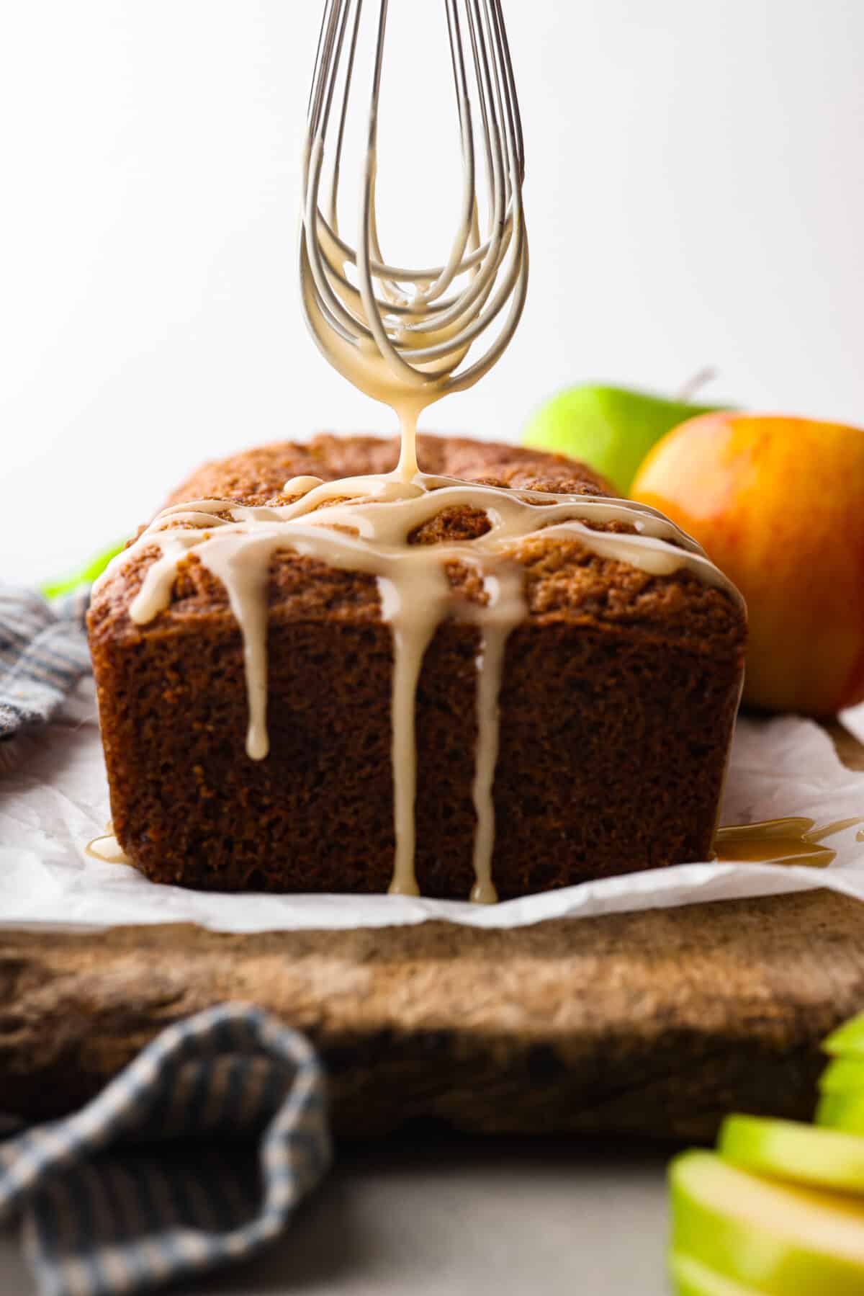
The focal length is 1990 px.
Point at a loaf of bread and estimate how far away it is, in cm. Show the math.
Pixel: (328, 705)
Opposite edges: (100, 710), (737, 700)
Size in the image = sqrt((737 - 100)^2 + (710 - 700)^2) = 637 px
Actual size: about 10.9 cm
Distance = focal length * actual size / size in the image = 1990 * 10.9 / 637 = 34.1 cm
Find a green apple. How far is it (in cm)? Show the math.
Pixel: (605, 428)
Opposite edges: (525, 431), (721, 407)
Size in the image = sqrt((721 - 525)^2 + (431 - 407)^2) = 197 px
Actual size: about 5.7 cm
Distance = focal length * actual size / size in the image = 1990 * 5.7 / 197 = 57.6 cm
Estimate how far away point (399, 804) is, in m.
0.34
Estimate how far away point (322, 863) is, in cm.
34.4
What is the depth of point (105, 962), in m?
0.30
